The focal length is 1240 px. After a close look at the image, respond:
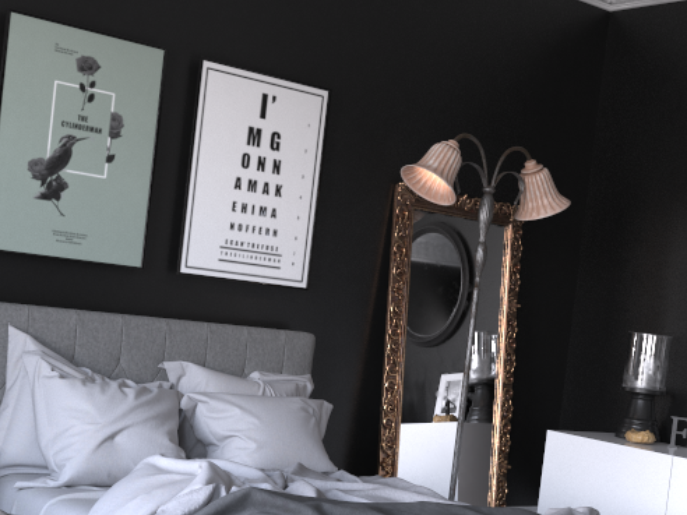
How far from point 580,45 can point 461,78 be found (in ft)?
3.34

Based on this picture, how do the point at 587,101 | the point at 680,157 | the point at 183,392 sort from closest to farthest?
the point at 183,392, the point at 680,157, the point at 587,101

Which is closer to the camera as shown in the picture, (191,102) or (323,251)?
(191,102)

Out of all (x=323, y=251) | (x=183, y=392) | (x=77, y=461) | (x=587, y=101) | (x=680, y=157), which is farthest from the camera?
(x=587, y=101)

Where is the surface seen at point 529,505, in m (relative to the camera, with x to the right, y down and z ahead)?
(1.19, 1.59, 7.77)

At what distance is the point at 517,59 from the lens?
24.7ft

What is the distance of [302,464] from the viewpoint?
214 inches

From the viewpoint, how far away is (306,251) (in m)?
6.63

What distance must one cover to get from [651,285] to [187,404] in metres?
3.13

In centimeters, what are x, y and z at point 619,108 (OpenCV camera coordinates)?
(174, -94, 782)

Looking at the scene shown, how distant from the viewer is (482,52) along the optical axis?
737 centimetres

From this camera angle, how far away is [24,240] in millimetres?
5734

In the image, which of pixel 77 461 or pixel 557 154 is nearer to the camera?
pixel 77 461

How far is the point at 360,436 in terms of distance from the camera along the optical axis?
6.95 metres

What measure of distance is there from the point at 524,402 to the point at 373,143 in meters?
1.97

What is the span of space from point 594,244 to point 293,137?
7.58ft

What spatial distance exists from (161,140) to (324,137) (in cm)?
93

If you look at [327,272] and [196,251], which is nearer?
[196,251]

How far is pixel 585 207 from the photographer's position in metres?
7.94

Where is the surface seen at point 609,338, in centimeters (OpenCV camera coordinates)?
(166, 50, 764)

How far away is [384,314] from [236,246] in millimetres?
1074

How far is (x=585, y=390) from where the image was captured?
774cm

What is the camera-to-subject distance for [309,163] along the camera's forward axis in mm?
6625
